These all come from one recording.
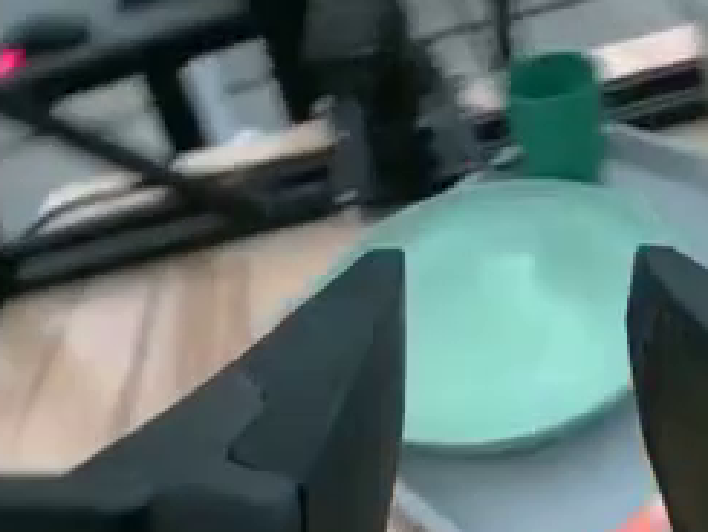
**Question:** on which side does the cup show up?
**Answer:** Right.

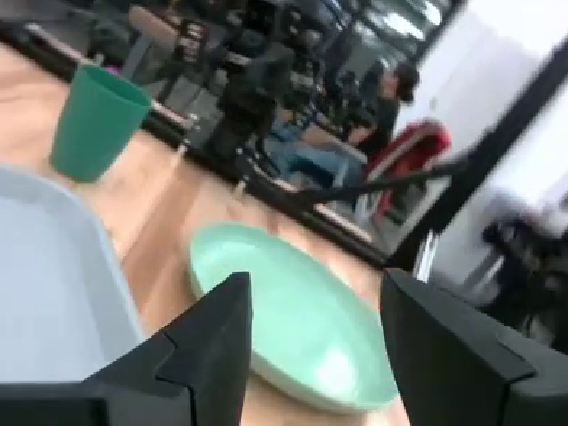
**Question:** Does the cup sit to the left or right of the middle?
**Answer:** Left.

